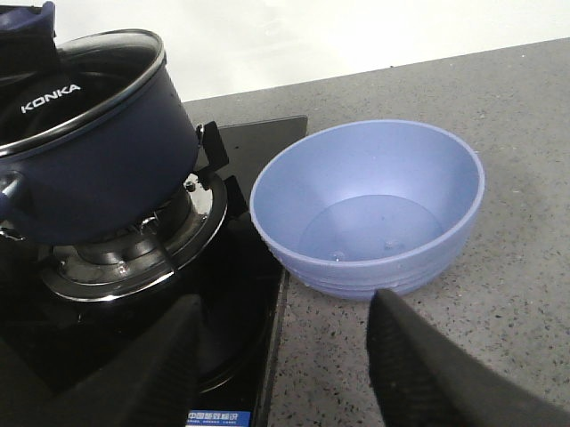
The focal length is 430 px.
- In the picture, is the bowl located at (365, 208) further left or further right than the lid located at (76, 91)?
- Right.
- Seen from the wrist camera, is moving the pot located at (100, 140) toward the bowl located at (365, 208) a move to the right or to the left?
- Right.
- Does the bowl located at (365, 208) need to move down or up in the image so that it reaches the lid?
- Up.
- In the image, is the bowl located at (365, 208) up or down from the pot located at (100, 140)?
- Down.
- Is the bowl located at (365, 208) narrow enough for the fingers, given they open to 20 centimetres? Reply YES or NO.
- YES.
